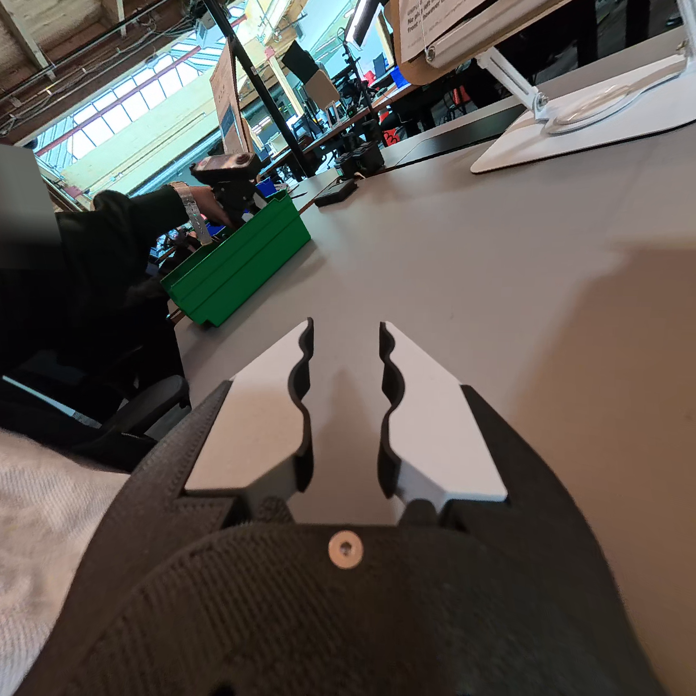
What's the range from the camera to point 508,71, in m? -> roughly 0.342 m
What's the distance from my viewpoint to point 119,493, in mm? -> roughly 62 mm
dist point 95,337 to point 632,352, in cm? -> roughly 119.9 cm
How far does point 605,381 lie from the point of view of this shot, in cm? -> roughly 14.8 cm
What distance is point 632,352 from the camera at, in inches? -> roughly 5.9 in
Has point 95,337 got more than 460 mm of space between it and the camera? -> yes
